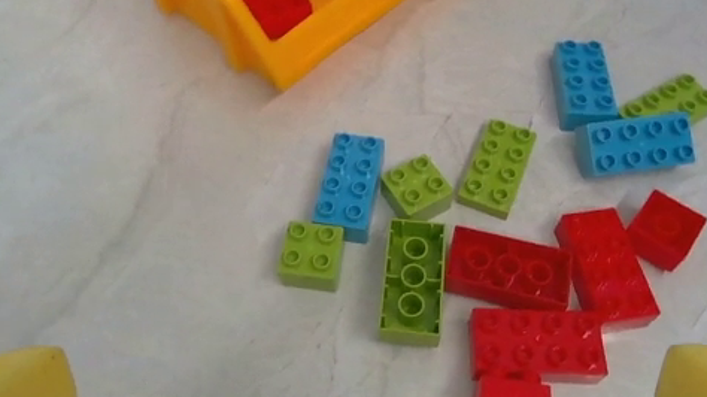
1. If you flipped this picture across its horizontal axis, on which side of the small red lego at (664, 229) would the blue brick at (354, 167) be: right or left?
Left.
2. After turning the picture upside down, would the small red lego at (664, 229) end up nearer the top edge than the blue brick at (354, 167)?
Yes.
3. Suppose the small lime square brick at (310, 261) and the small red lego at (664, 229) swapped spots. In the image, which side of the small lime square brick at (310, 261) would the small red lego at (664, 229) then be on: left or right?
Left.
